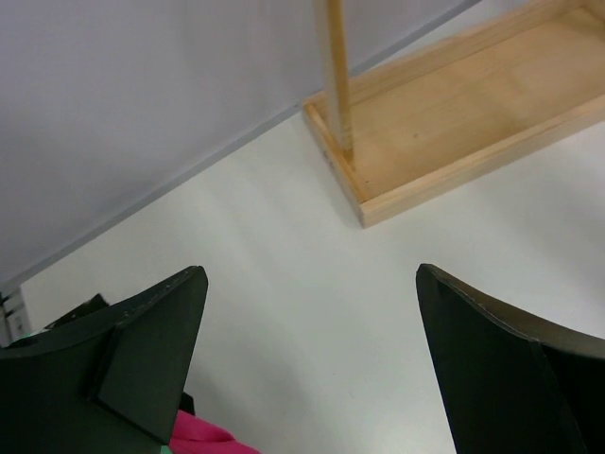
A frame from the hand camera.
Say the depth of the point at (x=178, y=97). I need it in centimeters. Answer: Approximately 54.6 centimeters
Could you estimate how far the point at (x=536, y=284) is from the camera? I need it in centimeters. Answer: Approximately 47.6 centimeters
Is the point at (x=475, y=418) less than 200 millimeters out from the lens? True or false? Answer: True
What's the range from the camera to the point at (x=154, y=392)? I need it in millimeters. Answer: Approximately 103 millimeters
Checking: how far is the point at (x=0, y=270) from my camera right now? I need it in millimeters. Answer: Approximately 589 millimeters
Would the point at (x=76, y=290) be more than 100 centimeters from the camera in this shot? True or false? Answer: False
